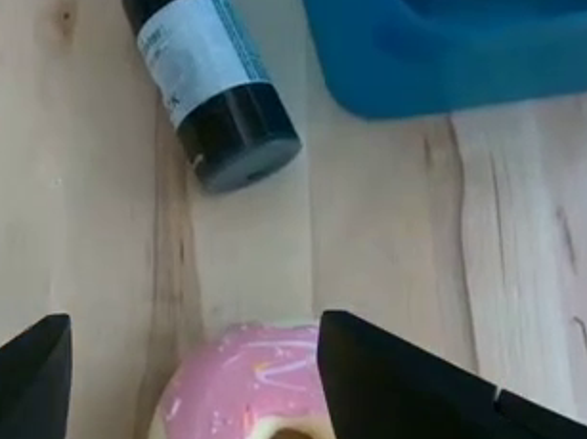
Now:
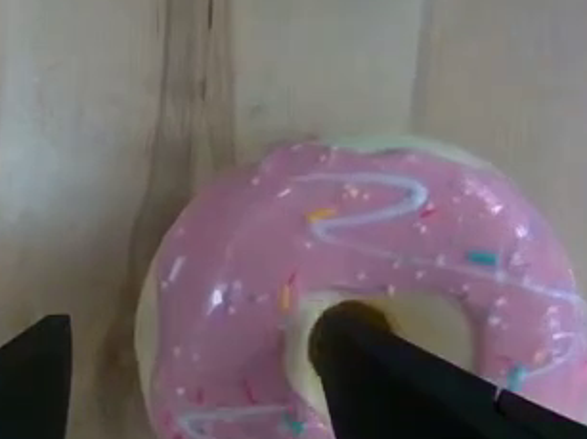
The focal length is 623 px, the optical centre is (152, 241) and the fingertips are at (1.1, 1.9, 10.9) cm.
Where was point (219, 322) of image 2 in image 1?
out of view
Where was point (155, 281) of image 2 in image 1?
[161, 418]
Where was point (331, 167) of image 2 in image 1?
[266, 337]
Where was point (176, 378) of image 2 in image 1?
out of view
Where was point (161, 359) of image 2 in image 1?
out of view
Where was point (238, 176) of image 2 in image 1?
[209, 348]
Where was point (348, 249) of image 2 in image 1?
[281, 387]
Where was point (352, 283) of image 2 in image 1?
[286, 410]
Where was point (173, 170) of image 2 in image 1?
[163, 349]
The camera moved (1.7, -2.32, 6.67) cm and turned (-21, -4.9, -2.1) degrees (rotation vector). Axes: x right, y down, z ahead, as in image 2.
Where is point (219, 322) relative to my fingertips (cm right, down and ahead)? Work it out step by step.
Same point in image 1: out of view, so can't triangulate
Depth ≈ 11.0 cm
Right of the camera = (x − centre x) × depth ÷ focal length = (219 − 152) × 11.0 ÷ 623 = 1.2 cm
Down from the camera = (y − centre y) × depth ÷ focal length = (322 − 241) × 11.0 ÷ 623 = 1.4 cm
Offset = (right, down, depth) − fingertips = (1.2, 1.4, 11.0) − (1.1, 1.9, 10.9) = (0.1, -0.5, 0.1) cm
Would closing now pinch that exact spot? yes
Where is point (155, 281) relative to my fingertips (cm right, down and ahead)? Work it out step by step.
Same point in image 1: (161, 418)
Lens distortion: small
With the camera's turn undone = (161, 418) rotated by (21, 4.9, 2.1) degrees = (212, 186)
Parallax in y = 186 − 281 = -95 px
Pixels from centre = 186 − 241 = -55 px
Depth = (focal length × move down − pixels from centre × move ahead) ÷ parallax = (623 × (-2.32) − (-55) × 6.67) ÷ (-95) = (-1445.36 − (-366.85)) ÷ (-95) = -1078.51 ÷ (-95) = 11.4 cm
Right of the camera = (x − centre x) × depth ÷ focal length = (155 − 152) × 11.4 ÷ 623 = 0.1 cm
Down from the camera = (y − centre y) × depth ÷ focal length = (281 − 241) × 11.4 ÷ 623 = 0.7 cm
Offset = (right, down, depth) − fingertips = (0.1, 0.7, 11.4) − (1.1, 1.9, 10.9) = (-1.0, -1.2, 0.5) cm
Would closing now pinch that exact spot? maybe
